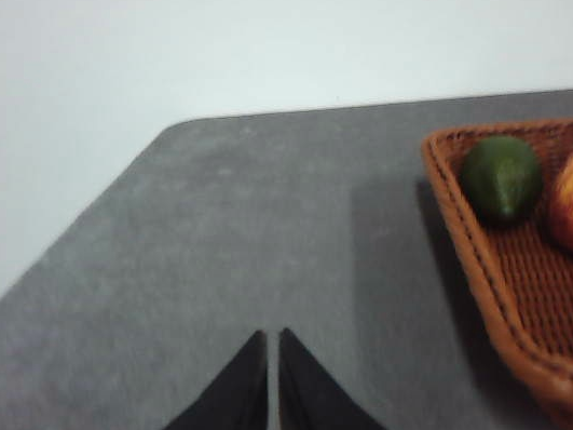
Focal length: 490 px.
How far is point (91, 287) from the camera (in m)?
0.38
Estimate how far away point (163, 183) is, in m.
0.55
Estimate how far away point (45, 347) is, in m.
0.33
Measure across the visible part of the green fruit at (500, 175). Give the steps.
True size ≈ 7.0 cm
Edge pixels: (482, 138), (522, 218)
Apparent size = √((522 − 482)² + (218 − 138)²) = 89 px
